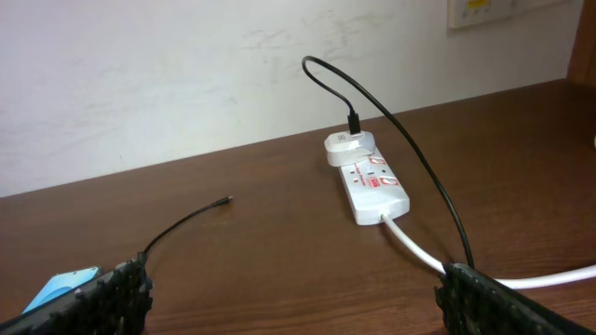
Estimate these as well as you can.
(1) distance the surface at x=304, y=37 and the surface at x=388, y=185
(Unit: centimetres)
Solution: ~32.2 cm.
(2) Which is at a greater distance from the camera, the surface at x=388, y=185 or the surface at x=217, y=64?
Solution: The surface at x=217, y=64.
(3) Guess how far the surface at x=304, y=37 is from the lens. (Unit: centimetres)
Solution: ~53.9 cm.
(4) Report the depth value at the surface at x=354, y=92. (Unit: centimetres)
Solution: ~59.0 cm.
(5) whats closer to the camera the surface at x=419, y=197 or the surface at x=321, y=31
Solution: The surface at x=419, y=197.
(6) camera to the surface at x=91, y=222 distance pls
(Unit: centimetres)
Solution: ~48.5 cm.
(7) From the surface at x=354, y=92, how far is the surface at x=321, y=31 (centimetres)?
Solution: ~13.0 cm.
